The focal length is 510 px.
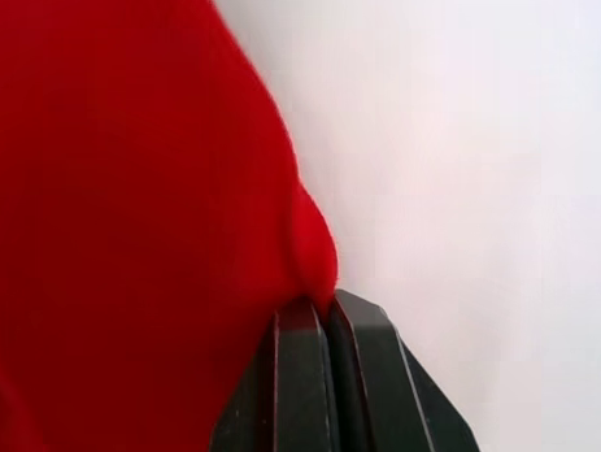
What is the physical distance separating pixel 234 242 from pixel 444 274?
0.05m

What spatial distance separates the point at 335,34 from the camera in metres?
0.11

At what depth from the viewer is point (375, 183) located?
107 millimetres

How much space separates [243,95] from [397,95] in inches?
1.53

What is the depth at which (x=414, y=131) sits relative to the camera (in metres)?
0.11

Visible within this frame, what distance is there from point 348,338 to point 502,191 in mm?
66

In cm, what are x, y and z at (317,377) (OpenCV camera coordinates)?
(0.2, 2.0, 6.5)

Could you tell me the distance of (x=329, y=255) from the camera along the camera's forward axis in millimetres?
91

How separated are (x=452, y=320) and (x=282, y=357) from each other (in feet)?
0.18

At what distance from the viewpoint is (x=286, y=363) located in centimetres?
6.7

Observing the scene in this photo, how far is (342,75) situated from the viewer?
0.11m

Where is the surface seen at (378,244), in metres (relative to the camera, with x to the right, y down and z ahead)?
(0.016, 0.004, 0.106)

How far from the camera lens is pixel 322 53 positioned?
107 mm

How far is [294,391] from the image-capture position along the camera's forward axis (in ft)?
0.20

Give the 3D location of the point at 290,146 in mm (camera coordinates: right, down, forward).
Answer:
(-2, -14, 92)

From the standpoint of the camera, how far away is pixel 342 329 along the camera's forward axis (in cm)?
7.3

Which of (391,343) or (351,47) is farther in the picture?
(351,47)

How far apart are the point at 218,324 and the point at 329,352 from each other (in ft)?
0.08

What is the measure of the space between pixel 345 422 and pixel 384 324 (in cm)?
1.6

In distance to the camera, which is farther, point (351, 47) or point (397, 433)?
point (351, 47)
